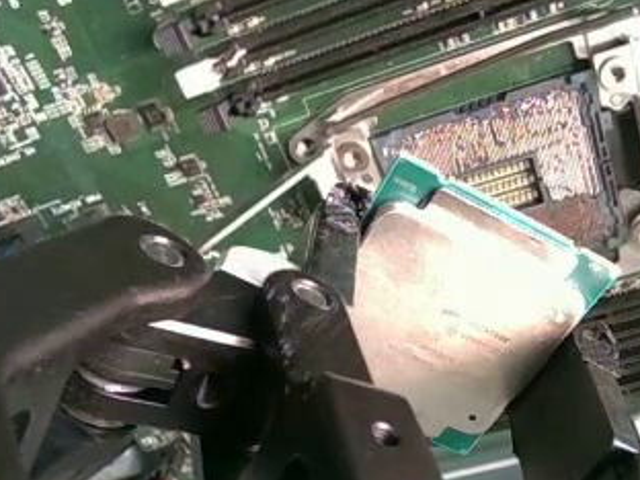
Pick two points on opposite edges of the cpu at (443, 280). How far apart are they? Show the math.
Real size ≈ 4.5 cm
Edges: (361, 206), (540, 367)
Size in pixels = √((540 - 361)² + (367 - 206)²) = 241 px
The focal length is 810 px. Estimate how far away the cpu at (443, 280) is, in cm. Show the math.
Distance = focal length × real size / size in pixels = 810 × 4.5 / 241 = 15.1 cm
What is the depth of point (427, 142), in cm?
21.5
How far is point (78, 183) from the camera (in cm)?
22.6
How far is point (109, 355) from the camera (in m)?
0.11
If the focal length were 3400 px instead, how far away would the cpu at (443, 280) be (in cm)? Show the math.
Distance = focal length × real size / size in pixels = 3400 × 4.5 / 241 = 63.5 cm
